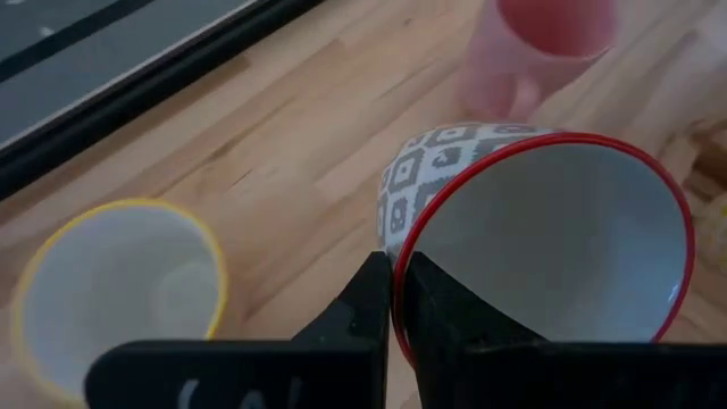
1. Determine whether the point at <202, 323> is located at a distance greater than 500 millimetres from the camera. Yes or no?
No.
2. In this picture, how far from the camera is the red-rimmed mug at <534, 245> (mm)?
I'd say 129 millimetres.
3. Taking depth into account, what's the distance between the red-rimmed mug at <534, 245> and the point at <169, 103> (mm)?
That's roughly 296 millimetres.
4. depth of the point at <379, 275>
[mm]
About 88 millimetres.
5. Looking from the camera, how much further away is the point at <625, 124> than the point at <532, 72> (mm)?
Looks like 101 millimetres.
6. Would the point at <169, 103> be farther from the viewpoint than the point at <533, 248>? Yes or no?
Yes.
